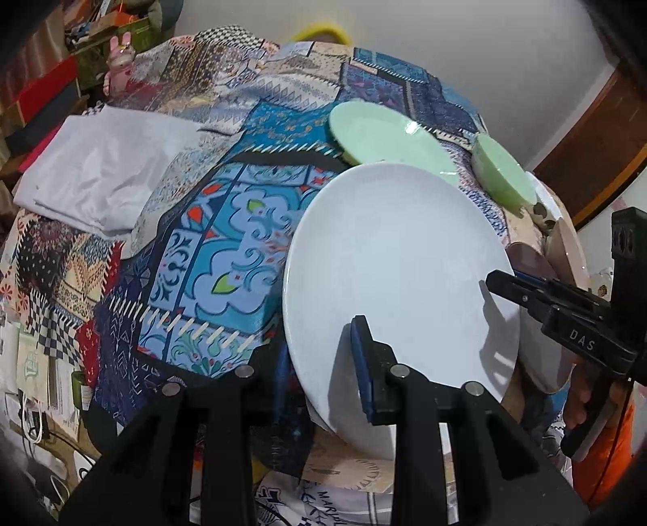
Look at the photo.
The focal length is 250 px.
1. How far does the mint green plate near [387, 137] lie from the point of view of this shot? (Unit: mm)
About 303 millimetres from the camera.
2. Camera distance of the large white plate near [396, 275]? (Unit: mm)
The camera is 148 millimetres from the large white plate near [396, 275].
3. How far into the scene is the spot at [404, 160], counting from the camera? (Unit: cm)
That's 28.6 centimetres.
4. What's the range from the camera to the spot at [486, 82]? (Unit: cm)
Looks like 110.7 centimetres.
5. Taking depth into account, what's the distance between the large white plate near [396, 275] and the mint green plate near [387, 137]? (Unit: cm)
Roughly 23.9 centimetres in a straight line.
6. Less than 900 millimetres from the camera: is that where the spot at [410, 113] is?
Yes
